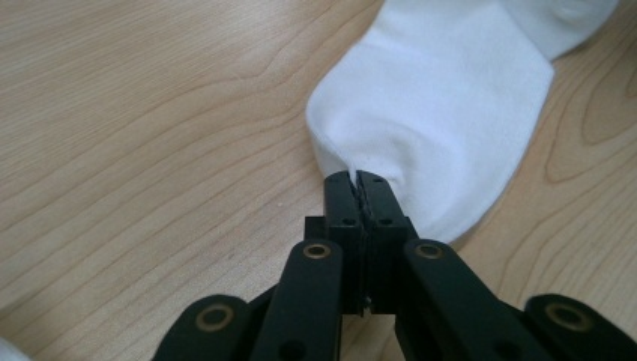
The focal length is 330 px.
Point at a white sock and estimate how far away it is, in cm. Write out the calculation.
Position in the image: (427, 100)
Opposite edges: (355, 46), (526, 143)
Size in pixels = √((526 - 355)² + (143 - 46)²) = 197 px
True size ≈ 7.7 cm
Depth = focal length × true size / size in pixels = 330 × 7.7 / 197 = 12.9 cm
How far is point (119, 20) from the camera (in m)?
0.16
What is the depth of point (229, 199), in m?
0.12
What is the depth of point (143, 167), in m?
0.12
